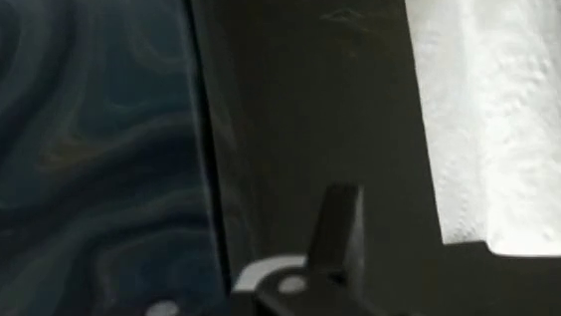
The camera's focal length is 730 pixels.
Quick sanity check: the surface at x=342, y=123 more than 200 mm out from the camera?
Yes.
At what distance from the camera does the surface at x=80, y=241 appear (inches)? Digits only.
6.7
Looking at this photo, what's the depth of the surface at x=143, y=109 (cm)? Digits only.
17.2
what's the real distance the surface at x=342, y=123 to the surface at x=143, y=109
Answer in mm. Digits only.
147
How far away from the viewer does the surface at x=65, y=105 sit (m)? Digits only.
0.173
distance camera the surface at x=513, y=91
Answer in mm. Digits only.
154
